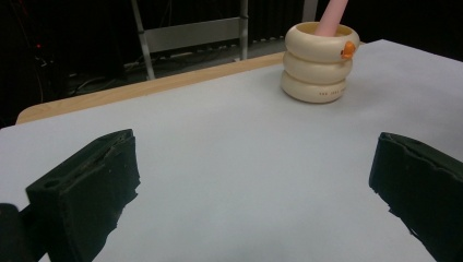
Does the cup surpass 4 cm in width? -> yes
